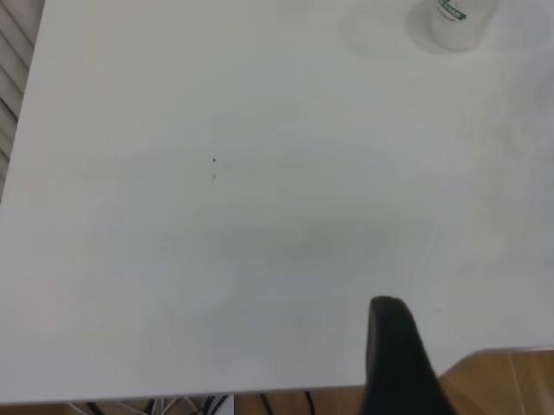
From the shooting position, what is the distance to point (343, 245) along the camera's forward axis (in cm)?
50.9

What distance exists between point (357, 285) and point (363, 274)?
0.01 meters

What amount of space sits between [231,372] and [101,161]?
262mm

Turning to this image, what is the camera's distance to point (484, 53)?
0.60 meters

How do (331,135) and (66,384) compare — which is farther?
(331,135)

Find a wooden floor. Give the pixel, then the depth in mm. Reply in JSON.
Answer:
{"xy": [503, 385], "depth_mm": 1270}

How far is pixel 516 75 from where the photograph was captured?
584 millimetres

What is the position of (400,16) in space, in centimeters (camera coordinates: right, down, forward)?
(13.8, -23.2, 62.8)

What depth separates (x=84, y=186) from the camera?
550 millimetres

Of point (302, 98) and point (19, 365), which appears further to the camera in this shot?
point (302, 98)

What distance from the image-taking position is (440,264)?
496mm

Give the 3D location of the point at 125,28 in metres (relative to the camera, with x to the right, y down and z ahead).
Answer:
(-0.188, -0.221, 0.638)

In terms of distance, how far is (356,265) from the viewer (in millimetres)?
500

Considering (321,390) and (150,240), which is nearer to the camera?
(321,390)

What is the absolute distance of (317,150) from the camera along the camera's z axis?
55.6 centimetres

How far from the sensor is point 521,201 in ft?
1.71

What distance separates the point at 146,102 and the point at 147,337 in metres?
0.26

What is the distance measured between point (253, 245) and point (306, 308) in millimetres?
80
